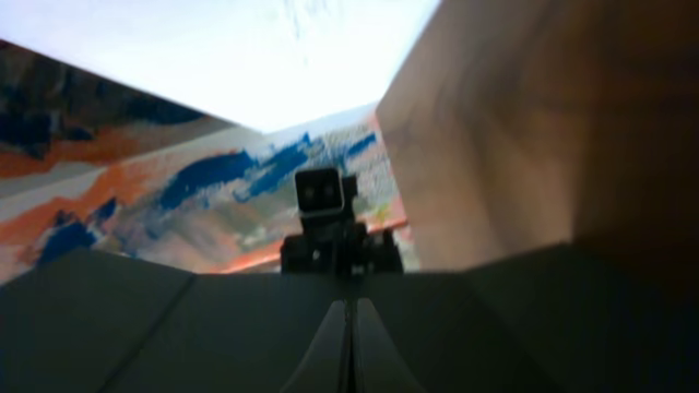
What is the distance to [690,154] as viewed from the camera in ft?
0.48

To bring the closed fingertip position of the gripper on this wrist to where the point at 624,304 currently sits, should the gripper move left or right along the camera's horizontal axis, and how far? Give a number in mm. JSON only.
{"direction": "right", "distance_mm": 138}

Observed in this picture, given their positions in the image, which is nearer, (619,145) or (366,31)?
(619,145)

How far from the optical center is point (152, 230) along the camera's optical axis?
1208mm

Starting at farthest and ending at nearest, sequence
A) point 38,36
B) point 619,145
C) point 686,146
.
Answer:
point 38,36 > point 619,145 > point 686,146

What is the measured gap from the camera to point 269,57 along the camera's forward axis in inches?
18.55

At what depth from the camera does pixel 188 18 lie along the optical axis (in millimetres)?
320

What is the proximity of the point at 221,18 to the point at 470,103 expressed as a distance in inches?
9.93

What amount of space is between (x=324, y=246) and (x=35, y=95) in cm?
137.4

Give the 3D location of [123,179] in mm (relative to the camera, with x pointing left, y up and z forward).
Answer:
(746, 52, 1180)

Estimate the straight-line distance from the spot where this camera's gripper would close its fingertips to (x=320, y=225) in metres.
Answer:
0.21

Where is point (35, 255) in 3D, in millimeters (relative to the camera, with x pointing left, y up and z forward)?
(1073, -210, 1211)

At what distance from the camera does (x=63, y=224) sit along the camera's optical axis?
1.20 m

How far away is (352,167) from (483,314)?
1.03 meters

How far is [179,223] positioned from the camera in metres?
1.21

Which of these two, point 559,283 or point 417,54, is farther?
point 417,54

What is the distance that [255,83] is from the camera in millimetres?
582

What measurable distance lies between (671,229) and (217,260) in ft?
4.06

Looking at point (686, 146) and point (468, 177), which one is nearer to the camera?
point (686, 146)

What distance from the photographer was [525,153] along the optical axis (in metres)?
0.27

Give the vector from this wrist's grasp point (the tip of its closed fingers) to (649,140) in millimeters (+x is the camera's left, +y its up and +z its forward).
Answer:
(-141, 60, 68)

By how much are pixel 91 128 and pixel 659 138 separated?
1.41 metres

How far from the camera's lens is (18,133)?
1151 mm

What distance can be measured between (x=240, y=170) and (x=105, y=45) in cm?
87.4

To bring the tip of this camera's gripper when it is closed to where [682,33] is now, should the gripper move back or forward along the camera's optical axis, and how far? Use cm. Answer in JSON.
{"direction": "forward", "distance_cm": 4.1}

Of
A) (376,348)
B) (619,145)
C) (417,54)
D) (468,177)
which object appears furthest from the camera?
(417,54)

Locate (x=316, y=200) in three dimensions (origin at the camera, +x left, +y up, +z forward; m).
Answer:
(0.026, -0.005, 0.310)
